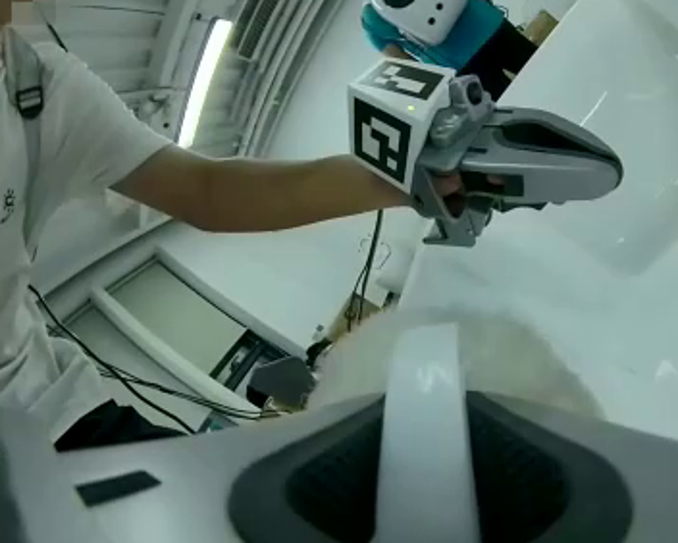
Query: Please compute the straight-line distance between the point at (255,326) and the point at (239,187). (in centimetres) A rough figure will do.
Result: 302 cm.
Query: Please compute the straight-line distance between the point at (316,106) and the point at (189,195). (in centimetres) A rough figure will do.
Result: 338 cm.
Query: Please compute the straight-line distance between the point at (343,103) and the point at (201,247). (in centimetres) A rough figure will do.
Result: 227 cm.
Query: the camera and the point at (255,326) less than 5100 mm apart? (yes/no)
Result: Yes.
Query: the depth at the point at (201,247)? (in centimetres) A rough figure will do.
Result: 342 cm.
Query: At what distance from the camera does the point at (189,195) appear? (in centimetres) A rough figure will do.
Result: 36 cm.
